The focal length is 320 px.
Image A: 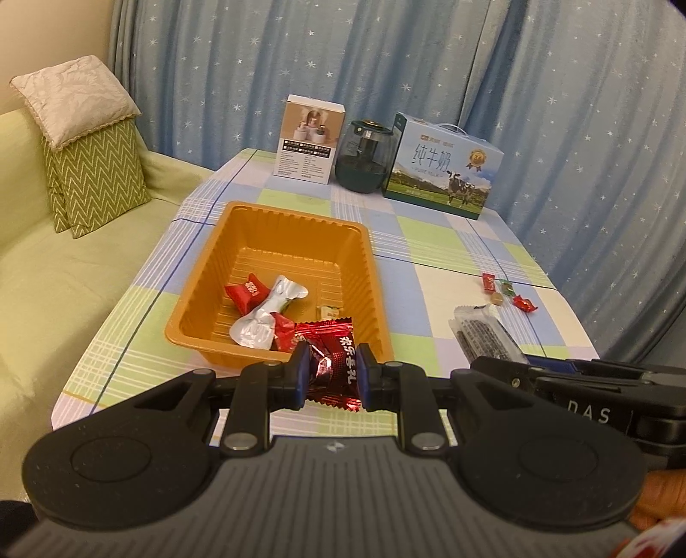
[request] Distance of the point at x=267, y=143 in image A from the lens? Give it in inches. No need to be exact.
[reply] The camera is 43 inches from the point at x=267, y=143 in image A.
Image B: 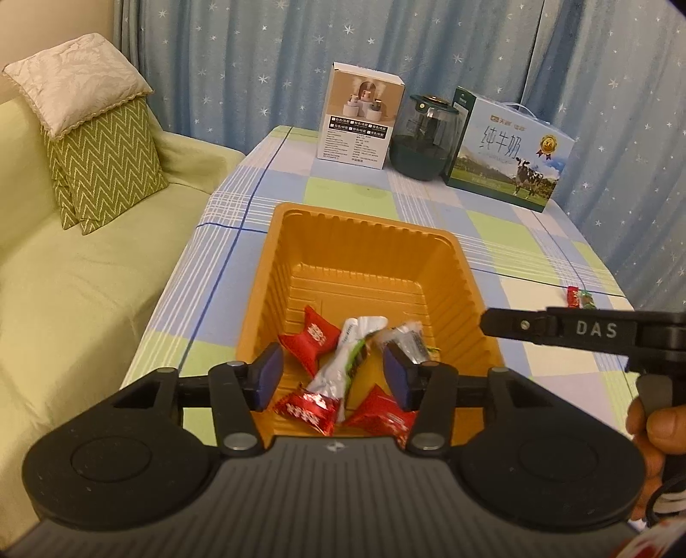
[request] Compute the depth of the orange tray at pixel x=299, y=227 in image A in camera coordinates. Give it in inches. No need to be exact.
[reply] 19 inches from the camera.
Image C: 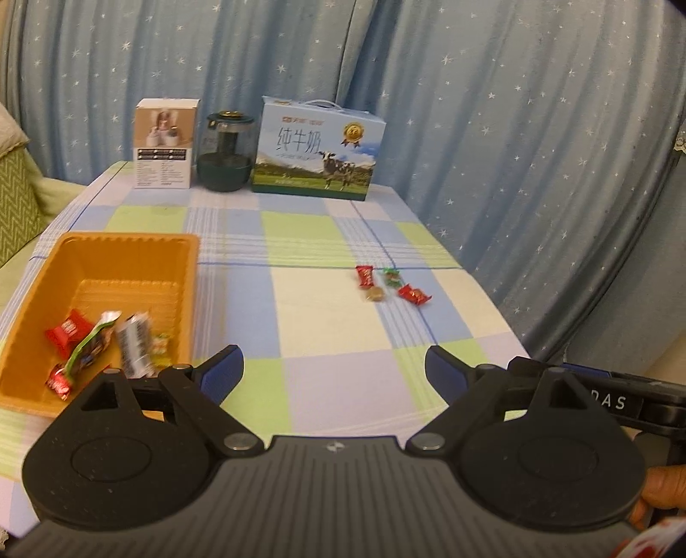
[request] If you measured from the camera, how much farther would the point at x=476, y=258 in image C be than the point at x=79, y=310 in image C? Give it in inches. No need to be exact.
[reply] 33 inches.
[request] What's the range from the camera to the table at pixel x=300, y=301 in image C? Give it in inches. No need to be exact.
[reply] Around 18 inches.
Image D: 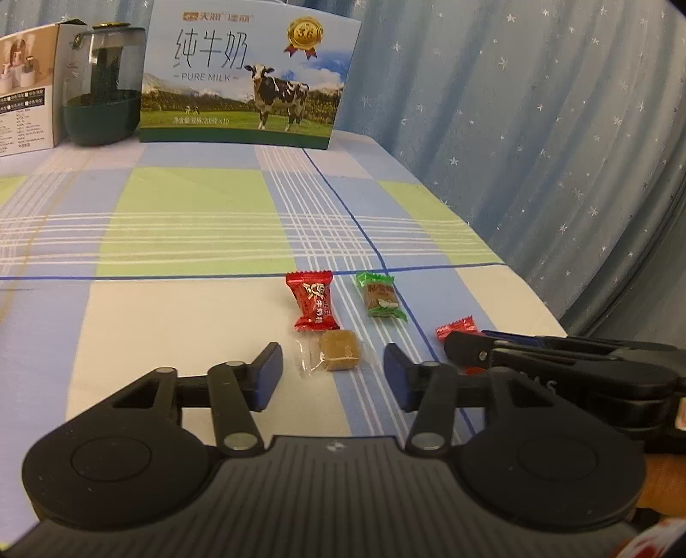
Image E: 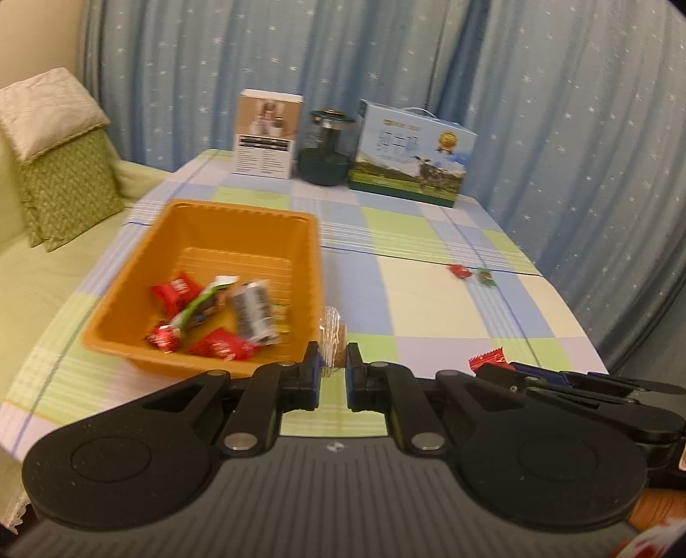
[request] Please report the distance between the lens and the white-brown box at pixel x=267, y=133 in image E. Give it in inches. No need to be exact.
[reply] I'd say 25 inches.
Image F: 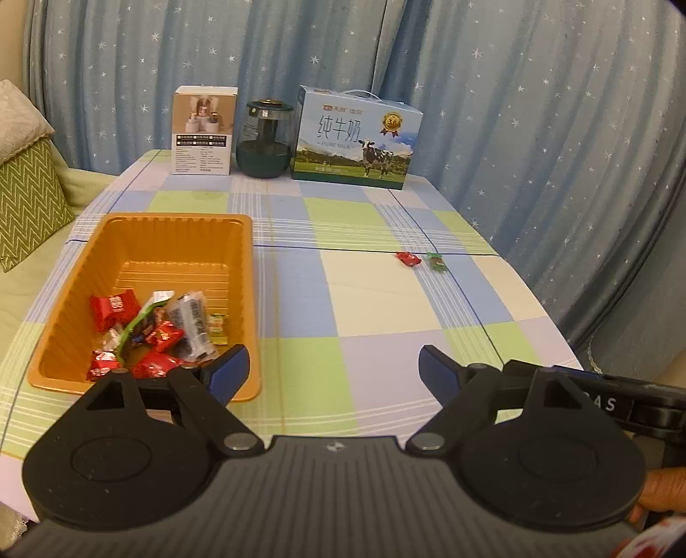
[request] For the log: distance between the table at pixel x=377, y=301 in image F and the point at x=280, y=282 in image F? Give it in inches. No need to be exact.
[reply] I get 5 inches.
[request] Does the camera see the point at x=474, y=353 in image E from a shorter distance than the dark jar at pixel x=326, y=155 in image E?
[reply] Yep.
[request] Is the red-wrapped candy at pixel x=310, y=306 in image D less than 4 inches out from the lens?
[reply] Nope.
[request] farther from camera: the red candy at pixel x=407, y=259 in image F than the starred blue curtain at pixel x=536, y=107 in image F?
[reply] Nope.
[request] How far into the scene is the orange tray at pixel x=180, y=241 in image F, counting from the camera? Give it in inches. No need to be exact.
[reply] I'd estimate 16 inches.
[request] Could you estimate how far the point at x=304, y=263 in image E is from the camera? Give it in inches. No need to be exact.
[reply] Roughly 15 inches from the viewpoint.
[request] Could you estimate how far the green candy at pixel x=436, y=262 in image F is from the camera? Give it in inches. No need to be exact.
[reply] Looks like 20 inches.
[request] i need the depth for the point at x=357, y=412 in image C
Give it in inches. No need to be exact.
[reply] It's 13 inches away.
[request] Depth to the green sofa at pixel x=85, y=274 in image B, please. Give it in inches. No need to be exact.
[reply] The camera is 27 inches from the green sofa at pixel x=85, y=274 in image B.
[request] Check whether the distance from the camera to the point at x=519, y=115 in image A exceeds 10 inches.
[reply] Yep.
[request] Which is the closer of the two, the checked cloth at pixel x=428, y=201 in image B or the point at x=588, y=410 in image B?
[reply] The point at x=588, y=410 in image B, it seems.
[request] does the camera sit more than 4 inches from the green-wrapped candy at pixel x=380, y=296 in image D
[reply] Yep.
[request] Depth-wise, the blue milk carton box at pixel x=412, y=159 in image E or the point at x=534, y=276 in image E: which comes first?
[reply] The point at x=534, y=276 in image E, it seems.
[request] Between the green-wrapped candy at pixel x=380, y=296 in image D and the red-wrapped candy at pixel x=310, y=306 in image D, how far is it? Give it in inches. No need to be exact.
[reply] It comes to 2 inches.
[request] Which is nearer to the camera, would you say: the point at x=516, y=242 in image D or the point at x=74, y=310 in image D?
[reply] It's the point at x=74, y=310 in image D.
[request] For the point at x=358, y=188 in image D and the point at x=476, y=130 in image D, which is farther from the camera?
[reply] The point at x=476, y=130 in image D sits farther back.
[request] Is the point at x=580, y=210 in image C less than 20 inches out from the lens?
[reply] Nope.
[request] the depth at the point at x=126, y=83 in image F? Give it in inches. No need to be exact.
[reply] Its depth is about 33 inches.
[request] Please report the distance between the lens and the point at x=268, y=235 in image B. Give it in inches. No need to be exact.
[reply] Estimated at 12 inches.
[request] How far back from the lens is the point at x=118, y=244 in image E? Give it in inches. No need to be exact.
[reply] 16 inches, roughly.
